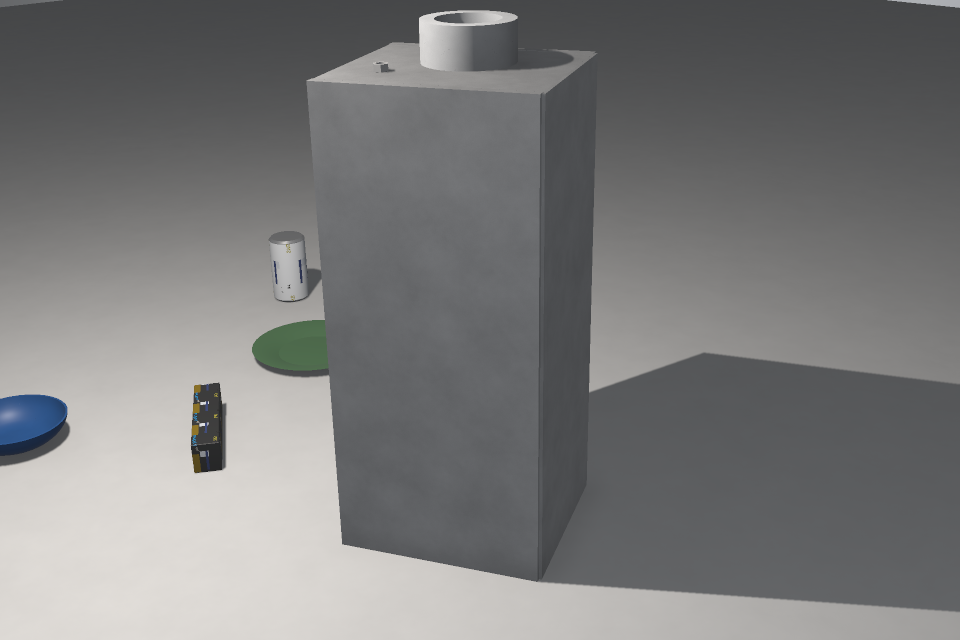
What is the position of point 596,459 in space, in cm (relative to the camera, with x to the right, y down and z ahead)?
(16.4, 19.6, 159.6)

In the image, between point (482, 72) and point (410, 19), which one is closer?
point (482, 72)

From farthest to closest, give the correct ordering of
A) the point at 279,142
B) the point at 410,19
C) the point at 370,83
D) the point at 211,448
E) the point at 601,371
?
the point at 410,19, the point at 279,142, the point at 601,371, the point at 211,448, the point at 370,83

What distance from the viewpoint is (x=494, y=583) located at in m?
1.339

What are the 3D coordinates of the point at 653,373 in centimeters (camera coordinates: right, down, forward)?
(28.2, 8.7, 184.1)

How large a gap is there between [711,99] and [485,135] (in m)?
2.644

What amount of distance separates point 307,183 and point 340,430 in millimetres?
1596

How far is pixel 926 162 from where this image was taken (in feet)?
9.623

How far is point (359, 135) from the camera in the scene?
3.902ft

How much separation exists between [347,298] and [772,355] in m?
0.895

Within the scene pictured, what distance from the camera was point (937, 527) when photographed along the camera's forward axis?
56.31 inches

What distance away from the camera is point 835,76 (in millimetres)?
3921

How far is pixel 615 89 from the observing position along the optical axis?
378.7 centimetres

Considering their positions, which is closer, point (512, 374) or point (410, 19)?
point (512, 374)

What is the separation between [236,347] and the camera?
1.958 metres

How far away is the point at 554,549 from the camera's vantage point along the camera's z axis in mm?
1392

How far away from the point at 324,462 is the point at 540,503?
1.360 feet
